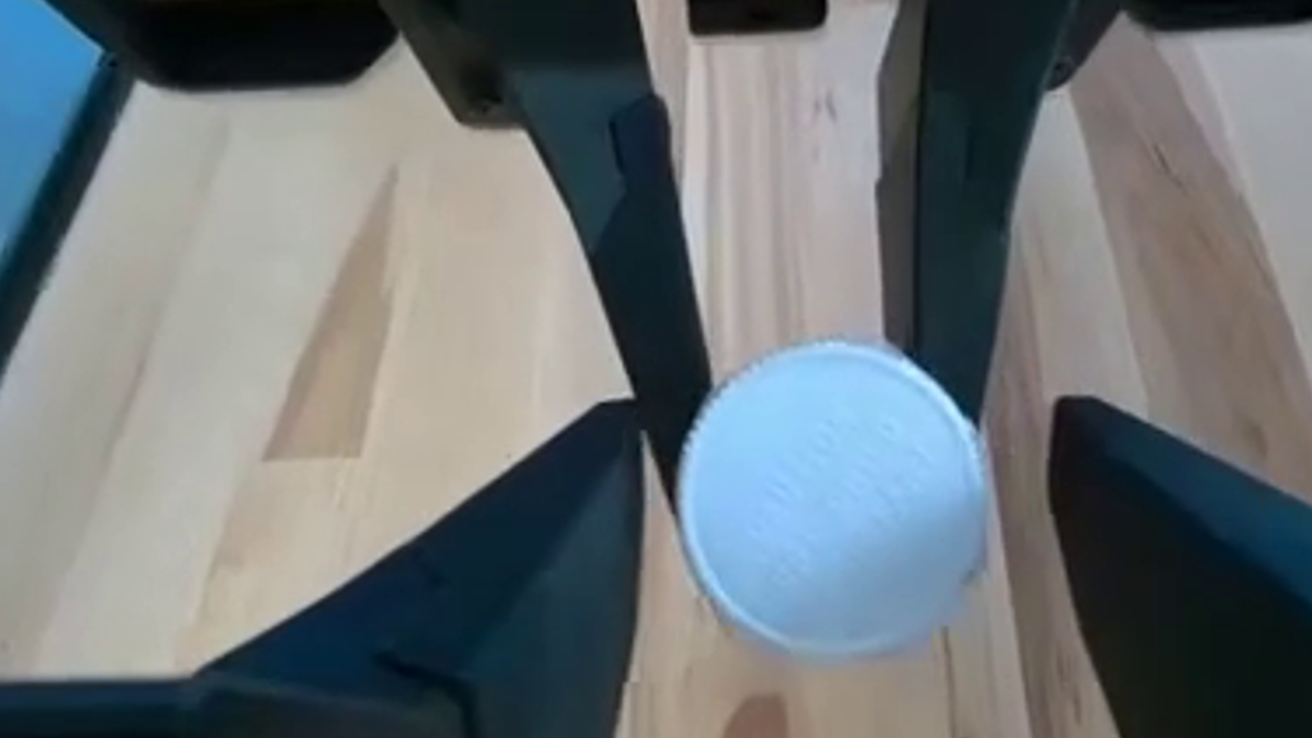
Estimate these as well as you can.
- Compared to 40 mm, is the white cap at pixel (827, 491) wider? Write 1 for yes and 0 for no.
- 0
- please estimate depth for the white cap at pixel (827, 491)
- Roughly 9.5 cm.
